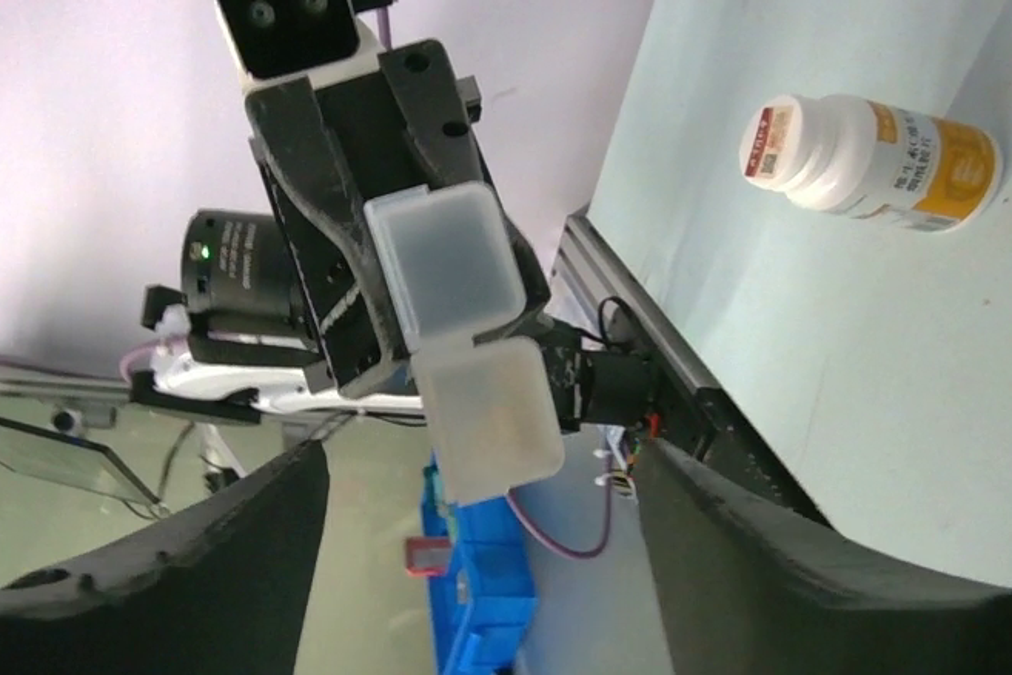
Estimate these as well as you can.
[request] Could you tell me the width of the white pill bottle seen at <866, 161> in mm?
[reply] Approx. 47mm
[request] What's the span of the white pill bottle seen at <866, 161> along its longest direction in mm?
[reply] Approx. 114mm
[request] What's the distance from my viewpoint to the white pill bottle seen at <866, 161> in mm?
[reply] Approx. 275mm
